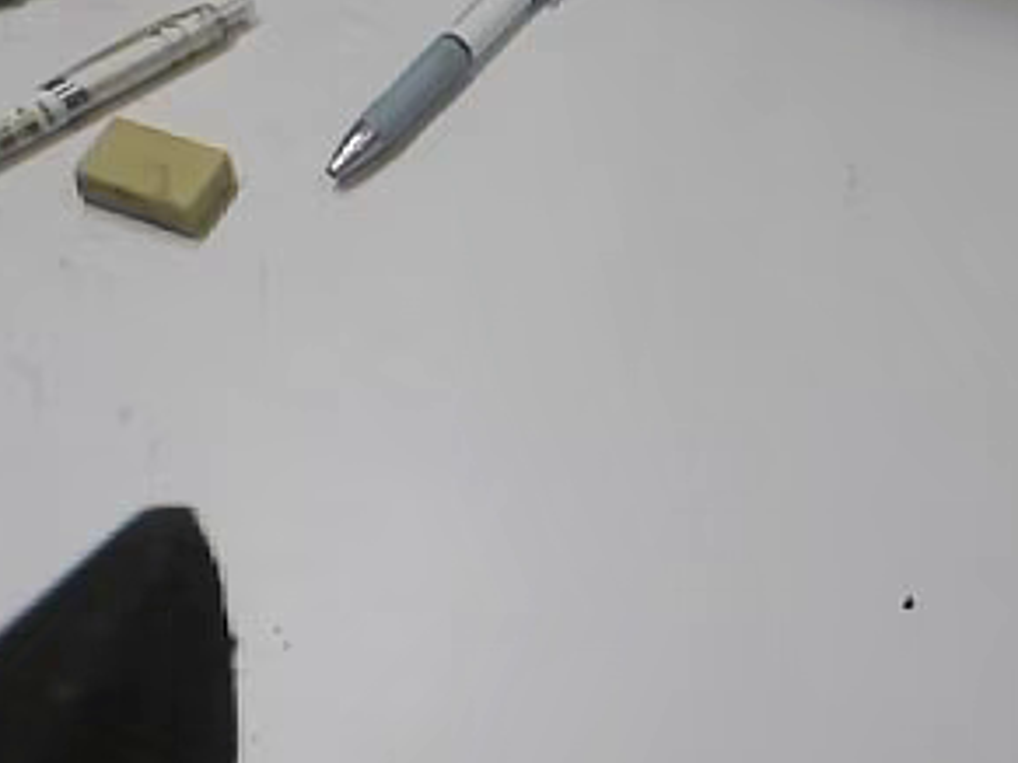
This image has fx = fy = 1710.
For my lab report, what is the width of the eraser @ (159, 176)? Reply in plain English. Around 0.021 m across.
The eraser @ (159, 176) — real length? Reply in plain English. Around 0.036 m long.
